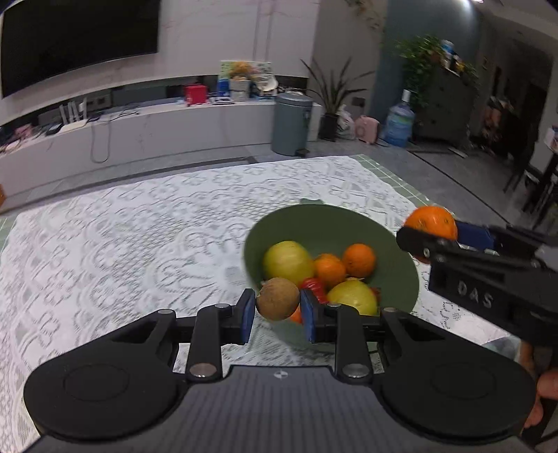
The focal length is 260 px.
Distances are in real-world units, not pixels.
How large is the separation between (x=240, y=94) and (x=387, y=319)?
1869 mm

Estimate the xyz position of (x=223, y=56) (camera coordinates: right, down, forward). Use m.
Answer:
(-0.400, -1.243, 1.499)

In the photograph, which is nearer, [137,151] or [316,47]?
[137,151]

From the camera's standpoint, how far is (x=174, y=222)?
408 millimetres

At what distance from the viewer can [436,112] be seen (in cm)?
229.6

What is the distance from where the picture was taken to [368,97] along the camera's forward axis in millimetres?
2233

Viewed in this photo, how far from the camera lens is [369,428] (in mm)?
40

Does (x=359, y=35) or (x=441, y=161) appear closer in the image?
(x=359, y=35)

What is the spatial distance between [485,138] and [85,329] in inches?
210.14

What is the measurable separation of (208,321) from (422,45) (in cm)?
298.1

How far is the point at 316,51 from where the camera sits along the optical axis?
172.0 cm

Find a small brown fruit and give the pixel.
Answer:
(278,299)

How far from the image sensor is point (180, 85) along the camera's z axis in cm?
153.6

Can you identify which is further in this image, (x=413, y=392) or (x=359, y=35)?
(x=359, y=35)

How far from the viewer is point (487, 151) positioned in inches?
131.95

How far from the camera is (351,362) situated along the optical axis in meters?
0.06

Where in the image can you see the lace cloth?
(139, 237)

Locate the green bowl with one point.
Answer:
(398,253)

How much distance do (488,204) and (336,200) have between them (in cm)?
199.4

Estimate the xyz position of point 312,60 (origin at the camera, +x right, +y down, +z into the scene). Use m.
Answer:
(0.260, -1.398, 1.761)
